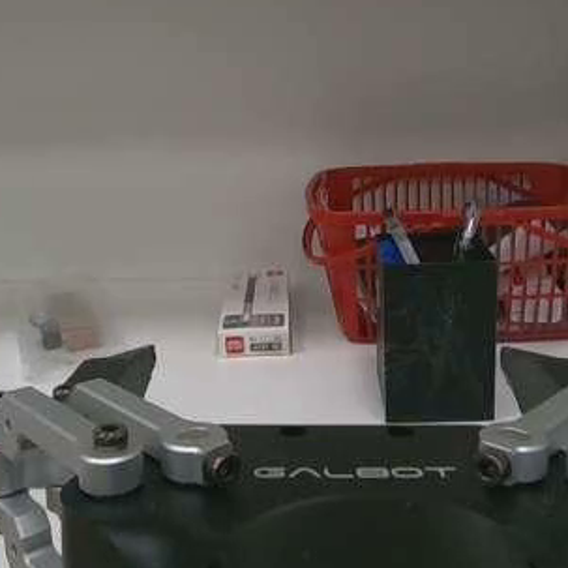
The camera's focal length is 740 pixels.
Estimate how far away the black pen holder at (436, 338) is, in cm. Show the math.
Physical size ≈ 7.4 cm
Edge pixels: (379, 338), (495, 338)
Apparent size = 495 − 379 = 116 px
Depth = focal length × physical size / apparent size = 740 × 7.4 / 116 = 47.2 cm
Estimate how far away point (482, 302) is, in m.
0.460
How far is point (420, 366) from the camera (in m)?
0.471
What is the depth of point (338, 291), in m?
0.595
